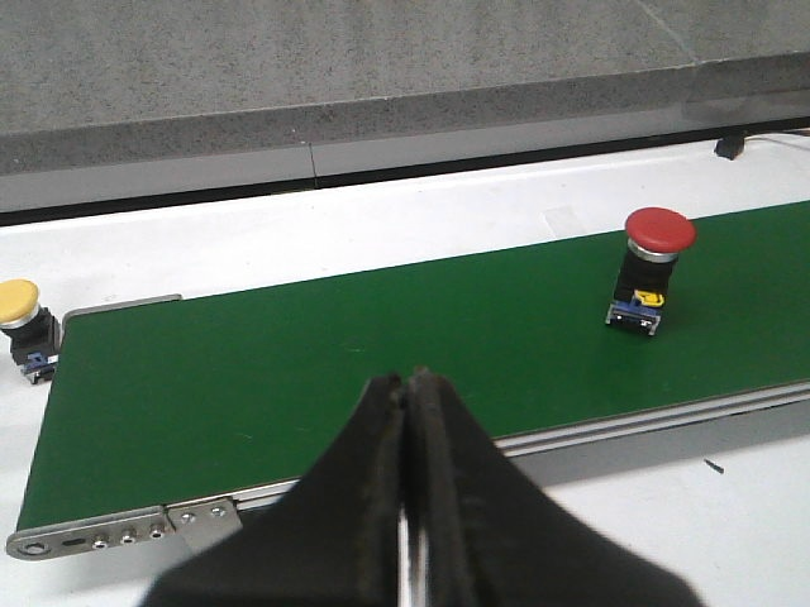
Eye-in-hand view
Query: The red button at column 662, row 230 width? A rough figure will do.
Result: 4 cm
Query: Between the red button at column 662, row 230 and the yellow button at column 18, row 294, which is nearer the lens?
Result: The red button
